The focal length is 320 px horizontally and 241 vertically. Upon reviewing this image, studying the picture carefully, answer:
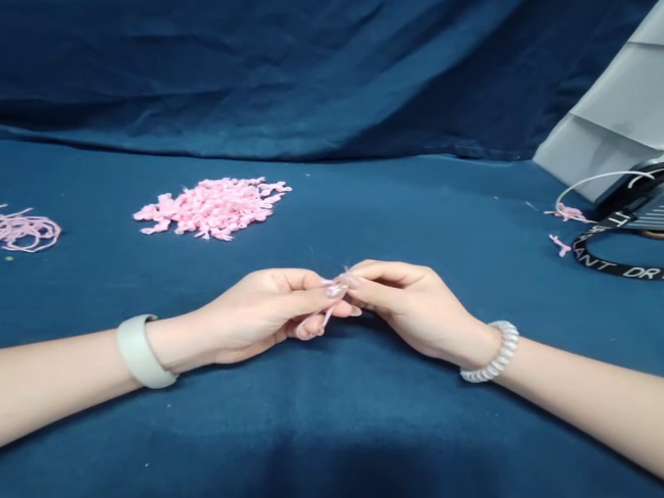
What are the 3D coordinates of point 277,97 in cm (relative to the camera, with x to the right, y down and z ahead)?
(-8.9, -32.6, 54.0)

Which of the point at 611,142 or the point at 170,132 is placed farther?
the point at 170,132

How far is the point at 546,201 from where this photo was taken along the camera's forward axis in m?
0.539

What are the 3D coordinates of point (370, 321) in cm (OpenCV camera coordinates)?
(3.5, 8.6, 28.2)

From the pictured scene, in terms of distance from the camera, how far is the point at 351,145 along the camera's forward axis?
1.905ft

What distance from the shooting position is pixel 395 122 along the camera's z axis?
57.0 centimetres

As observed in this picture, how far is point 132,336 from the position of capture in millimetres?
191

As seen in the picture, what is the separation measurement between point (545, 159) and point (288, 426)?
76.4cm

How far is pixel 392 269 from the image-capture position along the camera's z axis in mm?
240

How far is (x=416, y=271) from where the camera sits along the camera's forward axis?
0.244 m

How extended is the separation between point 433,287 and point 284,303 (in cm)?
11.0

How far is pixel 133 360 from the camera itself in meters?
0.187

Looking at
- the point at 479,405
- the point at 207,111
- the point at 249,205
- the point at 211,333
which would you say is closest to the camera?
the point at 211,333

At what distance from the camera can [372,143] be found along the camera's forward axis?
1.963 feet

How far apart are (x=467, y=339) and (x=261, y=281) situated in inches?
6.06

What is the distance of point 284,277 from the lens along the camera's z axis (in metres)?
0.243

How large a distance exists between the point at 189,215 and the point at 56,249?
0.138 metres

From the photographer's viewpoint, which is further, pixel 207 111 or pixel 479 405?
pixel 207 111

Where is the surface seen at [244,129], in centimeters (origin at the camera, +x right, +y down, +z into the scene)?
(-15.3, -27.5, 57.6)

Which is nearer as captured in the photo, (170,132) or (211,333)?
(211,333)

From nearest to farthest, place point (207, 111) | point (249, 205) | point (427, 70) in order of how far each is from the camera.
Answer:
point (249, 205), point (427, 70), point (207, 111)

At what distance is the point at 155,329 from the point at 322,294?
0.358 feet

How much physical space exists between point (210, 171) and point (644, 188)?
23.69 inches
